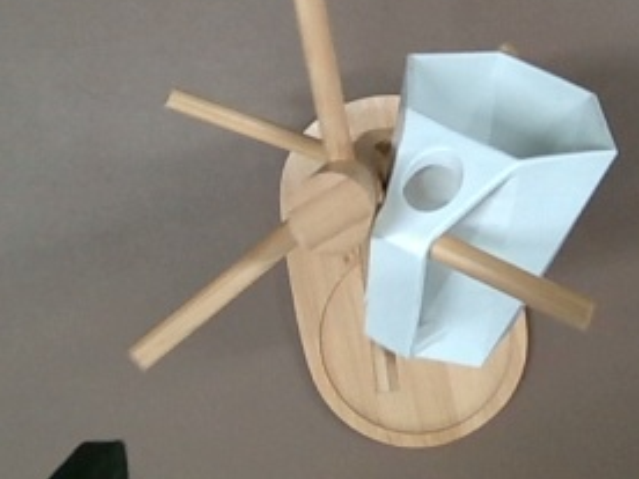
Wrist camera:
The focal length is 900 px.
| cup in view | true |
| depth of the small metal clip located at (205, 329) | no small metal clip visible |
